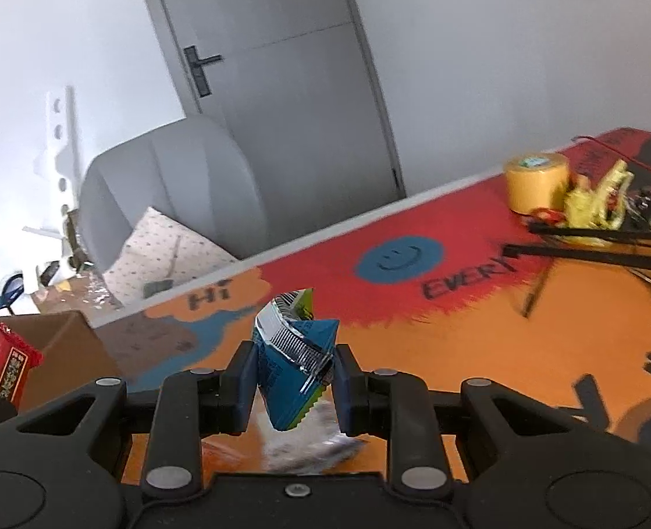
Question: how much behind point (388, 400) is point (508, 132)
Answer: 98.7 cm

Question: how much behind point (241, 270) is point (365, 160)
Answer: 149.1 cm

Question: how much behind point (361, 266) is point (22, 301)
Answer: 118.3 cm

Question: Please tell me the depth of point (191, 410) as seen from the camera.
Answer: 7.9 cm

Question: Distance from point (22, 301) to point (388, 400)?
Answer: 209.2 cm

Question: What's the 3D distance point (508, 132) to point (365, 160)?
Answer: 99.9 cm

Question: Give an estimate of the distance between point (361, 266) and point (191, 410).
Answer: 38.7 cm

